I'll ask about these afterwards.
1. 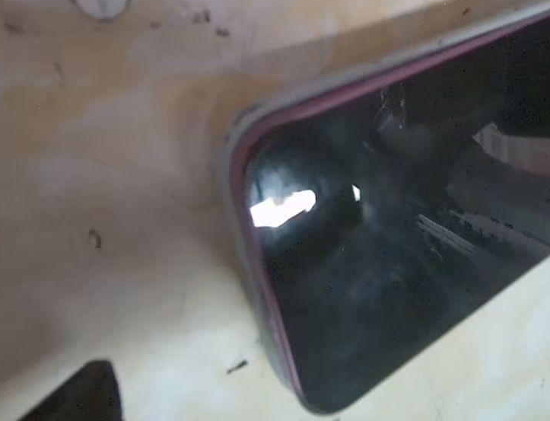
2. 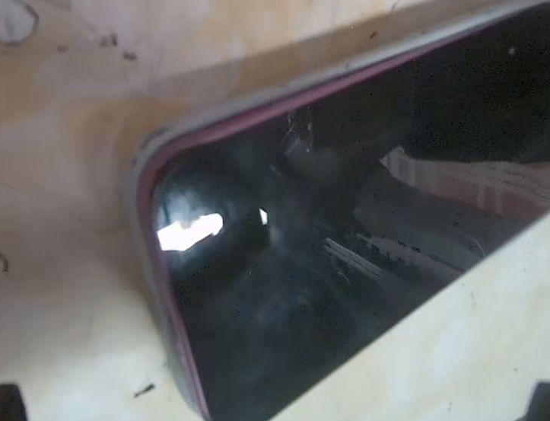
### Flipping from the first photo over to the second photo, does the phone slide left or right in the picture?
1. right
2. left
2

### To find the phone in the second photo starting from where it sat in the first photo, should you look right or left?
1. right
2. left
2

